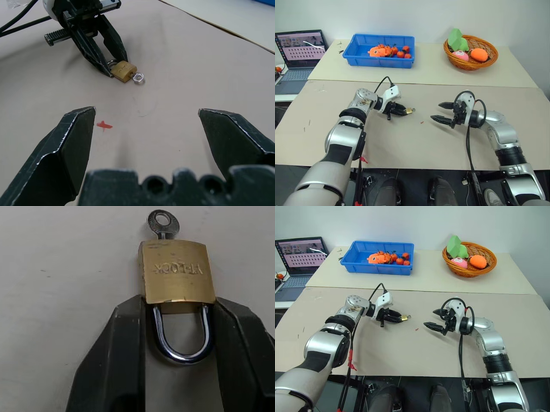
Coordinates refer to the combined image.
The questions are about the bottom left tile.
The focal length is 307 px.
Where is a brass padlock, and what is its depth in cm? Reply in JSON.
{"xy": [177, 272], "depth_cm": 9.3}
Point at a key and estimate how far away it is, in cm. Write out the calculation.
Position in the image: (161, 224)
Opposite edges: (149, 224), (179, 224)
Span in the image = 179 - 149 = 30 px
Physical span ≈ 1.1 cm
Distance = focal length × physical span / span in the image = 307 × 1.1 / 30 = 11.3 cm
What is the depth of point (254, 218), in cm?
11.7
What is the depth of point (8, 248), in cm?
10.1
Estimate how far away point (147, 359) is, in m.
0.09
